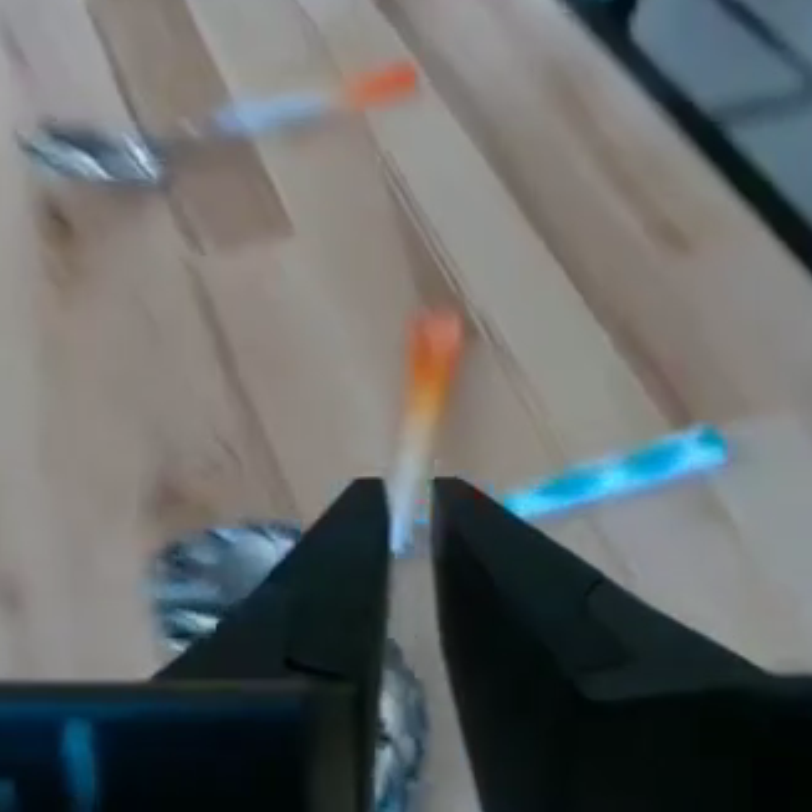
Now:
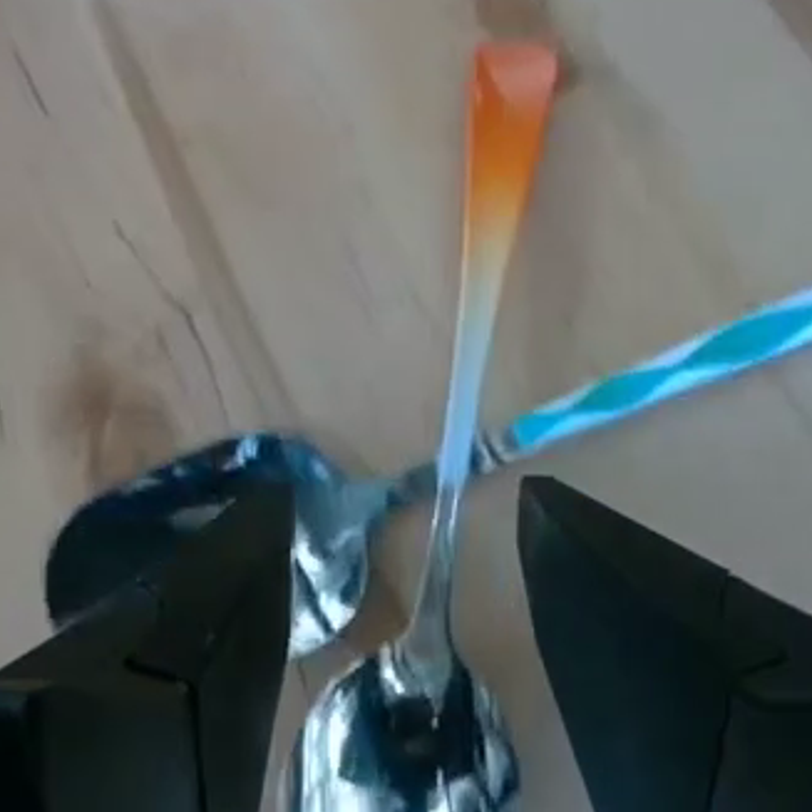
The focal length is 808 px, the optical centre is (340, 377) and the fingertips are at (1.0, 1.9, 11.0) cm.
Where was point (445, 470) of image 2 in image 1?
[393, 543]
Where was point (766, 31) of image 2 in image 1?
[583, 318]
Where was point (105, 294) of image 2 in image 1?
[181, 433]
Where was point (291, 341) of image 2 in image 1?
[296, 470]
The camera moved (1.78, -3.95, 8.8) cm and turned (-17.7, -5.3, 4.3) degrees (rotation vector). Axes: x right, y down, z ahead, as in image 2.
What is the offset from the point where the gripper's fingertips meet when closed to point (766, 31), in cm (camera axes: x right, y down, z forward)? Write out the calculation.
Same point in image 1: (583, 318)
Lens distortion: small
Corrected for the turn = (583, 318) rotated by (17.7, 5.3, -4.3) degrees = (675, 22)
Shift in x = 675 − 766 = -91 px
Pixels from centre = 675 − 340 = 335 px
Depth = (focal length × move right − pixels from centre × move ahead) ÷ shift = (808 × 1.78 − 335 × 8.8) ÷ (-91) = (1438.24 − 2948) ÷ (-91) = -1509.76 ÷ (-91) = 16.6 cm
Right of the camera ≈ 8.9 cm
Down from the camera ≈ -7.2 cm
Offset = (right, down, depth) − fingertips = (8.9, -7.2, 16.6) − (1.0, 1.9, 11.0) = (7.9, -9.1, 5.6) cm
Would the fingertips close on that exact spot? no
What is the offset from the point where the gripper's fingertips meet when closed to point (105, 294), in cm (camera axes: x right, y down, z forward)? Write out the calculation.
Same point in image 1: (181, 433)
Lens distortion: small
Corrected for the turn = (181, 433) rotated by (17.7, 5.3, -4.3) degrees = (250, 190)
Shift in x = 250 − 105 = 145 px
Pixels from centre = 250 − 340 = -90 px
Depth = (focal length × move right − pixels from centre × move ahead) ÷ shift = (808 × 1.78 − (-90) × 8.8) ÷ 145 = (1438.24 − (-792)) ÷ 145 = 2230.24 ÷ 145 = 15.4 cm
Right of the camera = (x − centre x) × depth ÷ focal length = (105 − 340) × 15.4 ÷ 808 = -4.5 cm
Down from the camera = (y − centre y) × depth ÷ focal length = (294 − 377) × 15.4 ÷ 808 = -1.6 cm
Offset = (right, down, depth) − fingertips = (-4.5, -1.6, 15.4) − (1.0, 1.9, 11.0) = (-5.5, -3.5, 4.4) cm
Would the fingertips close on that exact spot? no
